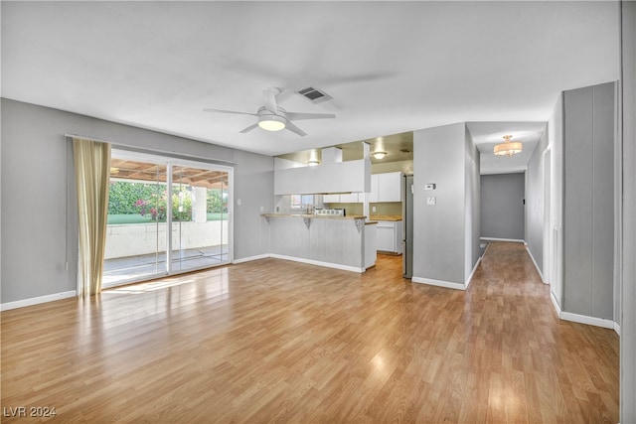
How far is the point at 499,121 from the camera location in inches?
160

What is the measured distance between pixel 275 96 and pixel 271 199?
4163mm

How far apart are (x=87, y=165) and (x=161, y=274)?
216 cm

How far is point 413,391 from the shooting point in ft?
5.98

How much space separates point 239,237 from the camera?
20.1 ft

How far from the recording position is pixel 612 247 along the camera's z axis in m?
2.80

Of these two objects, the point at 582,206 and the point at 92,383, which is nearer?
the point at 92,383

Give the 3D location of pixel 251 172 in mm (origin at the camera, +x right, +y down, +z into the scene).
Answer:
(-1625, -978, 6418)

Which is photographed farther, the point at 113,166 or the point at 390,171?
the point at 390,171

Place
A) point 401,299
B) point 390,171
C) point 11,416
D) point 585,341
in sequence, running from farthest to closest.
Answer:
1. point 390,171
2. point 401,299
3. point 585,341
4. point 11,416

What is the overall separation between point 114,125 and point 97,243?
6.10 feet

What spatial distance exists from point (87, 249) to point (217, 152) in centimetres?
285

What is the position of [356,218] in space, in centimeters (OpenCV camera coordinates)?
(76, 14, 515)

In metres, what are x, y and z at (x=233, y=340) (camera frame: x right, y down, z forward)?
(-0.83, 1.25, 2.54)

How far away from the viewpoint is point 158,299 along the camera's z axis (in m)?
3.67

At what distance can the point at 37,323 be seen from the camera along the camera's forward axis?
288cm

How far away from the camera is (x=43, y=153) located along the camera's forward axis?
350 centimetres

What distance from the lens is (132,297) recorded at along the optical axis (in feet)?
12.3

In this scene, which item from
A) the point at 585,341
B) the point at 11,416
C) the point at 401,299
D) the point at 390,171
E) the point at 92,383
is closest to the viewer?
the point at 11,416

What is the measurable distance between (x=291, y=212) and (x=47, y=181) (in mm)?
5007

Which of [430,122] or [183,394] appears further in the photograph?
[430,122]

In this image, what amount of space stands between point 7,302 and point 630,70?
6.08 meters

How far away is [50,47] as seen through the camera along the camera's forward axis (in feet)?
7.12
